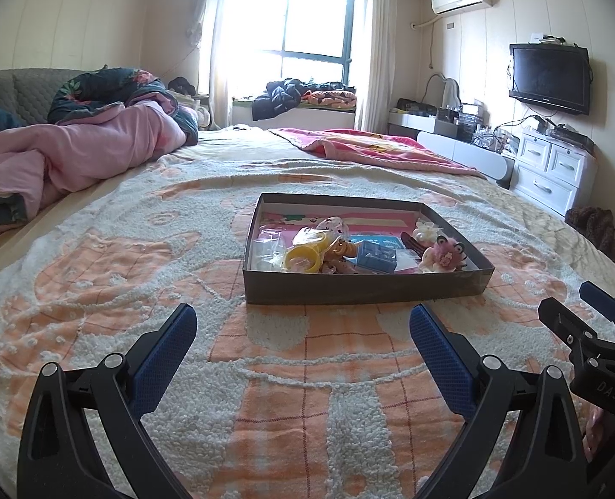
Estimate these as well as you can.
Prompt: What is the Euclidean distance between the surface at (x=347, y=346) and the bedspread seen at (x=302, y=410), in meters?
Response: It comes to 0.074 m.

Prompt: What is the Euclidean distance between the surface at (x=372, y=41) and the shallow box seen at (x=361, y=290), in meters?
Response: It comes to 3.085 m.

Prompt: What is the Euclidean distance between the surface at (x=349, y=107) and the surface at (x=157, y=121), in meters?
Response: It comes to 2.493 m.

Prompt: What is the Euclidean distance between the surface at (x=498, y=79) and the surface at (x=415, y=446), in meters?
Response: It comes to 2.645 m.

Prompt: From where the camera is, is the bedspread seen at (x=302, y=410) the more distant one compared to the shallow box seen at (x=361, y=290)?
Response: No.

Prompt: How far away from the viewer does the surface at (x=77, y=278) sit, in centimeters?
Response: Roughly 24.5 cm.

